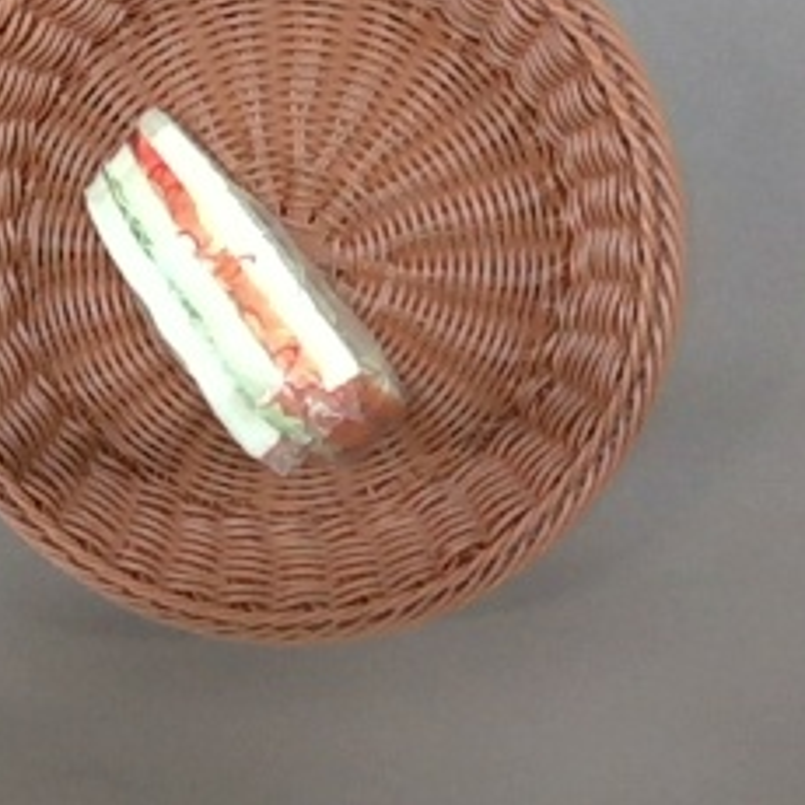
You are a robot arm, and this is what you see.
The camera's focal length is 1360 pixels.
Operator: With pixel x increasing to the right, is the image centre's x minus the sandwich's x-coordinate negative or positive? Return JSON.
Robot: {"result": "positive"}
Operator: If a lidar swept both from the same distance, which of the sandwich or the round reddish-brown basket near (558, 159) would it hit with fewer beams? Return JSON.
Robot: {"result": "the sandwich"}
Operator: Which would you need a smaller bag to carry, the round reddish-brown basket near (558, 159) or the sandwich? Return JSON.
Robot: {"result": "the sandwich"}
